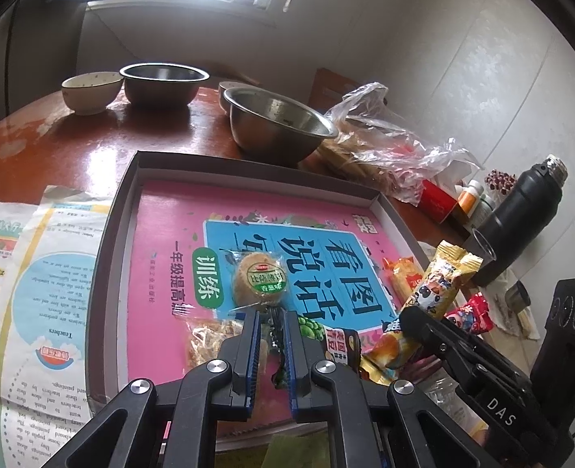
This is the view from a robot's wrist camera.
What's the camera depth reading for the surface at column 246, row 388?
2.7 inches
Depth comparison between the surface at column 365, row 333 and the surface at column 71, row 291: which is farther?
the surface at column 365, row 333
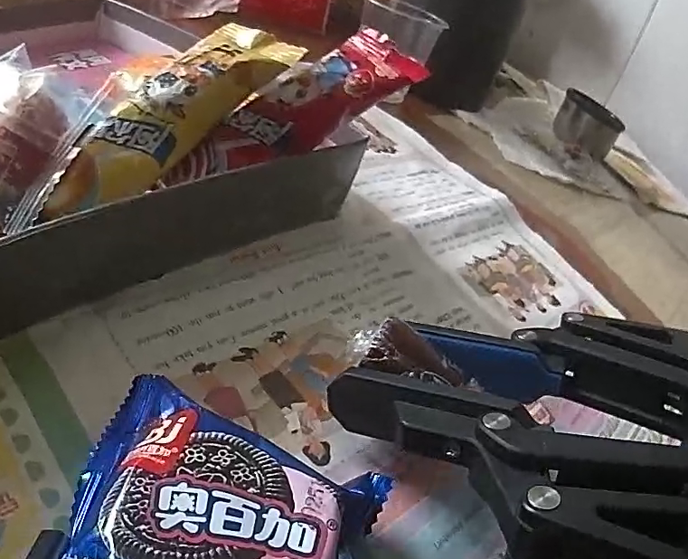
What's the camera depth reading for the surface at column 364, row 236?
9.8 inches
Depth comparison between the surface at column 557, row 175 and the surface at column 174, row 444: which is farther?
the surface at column 557, row 175
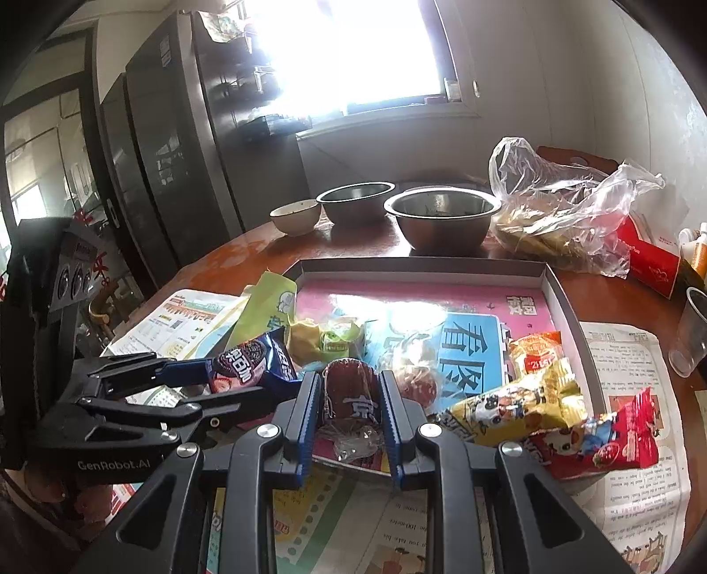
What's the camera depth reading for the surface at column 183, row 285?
18.9 inches
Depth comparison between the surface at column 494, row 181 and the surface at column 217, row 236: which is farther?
the surface at column 217, row 236
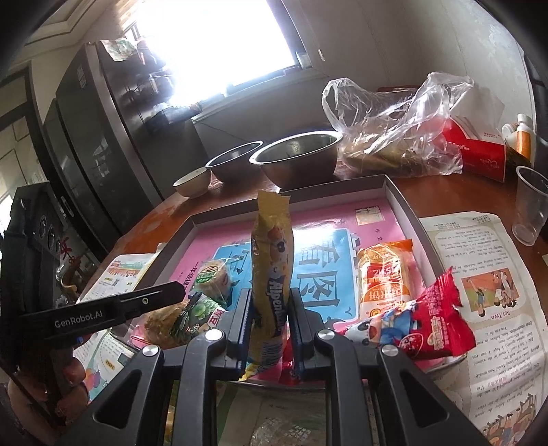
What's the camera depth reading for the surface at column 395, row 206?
8.2 inches
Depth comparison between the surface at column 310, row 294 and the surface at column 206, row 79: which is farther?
the surface at column 206, row 79
